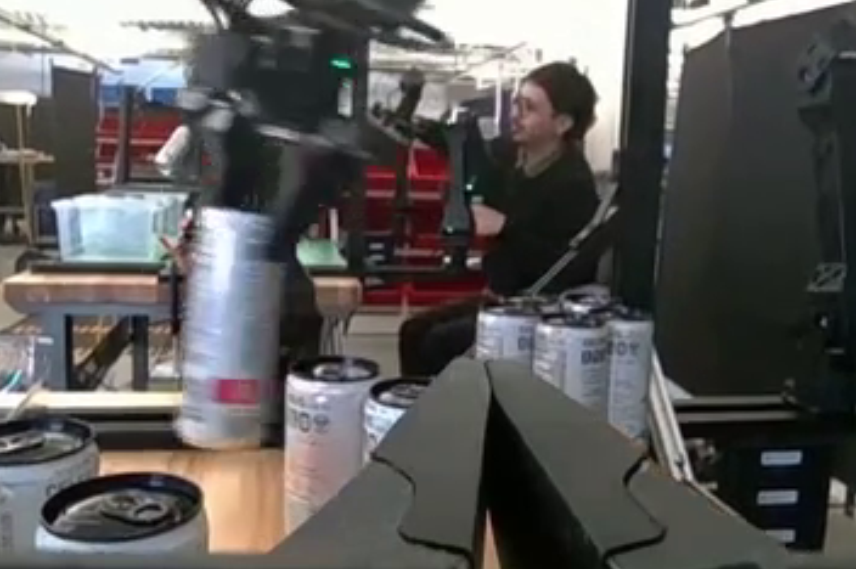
<question>If you covered the right half of this photo with your hand, would most of the soda can at (30, 455) still be visible?</question>
<answer>yes</answer>
<question>Suppose a robot drags the dark-topped can at (132, 511) a little to the left. Relative to the image, is that away from the centre or toward the centre?</question>
<answer>away from the centre</answer>
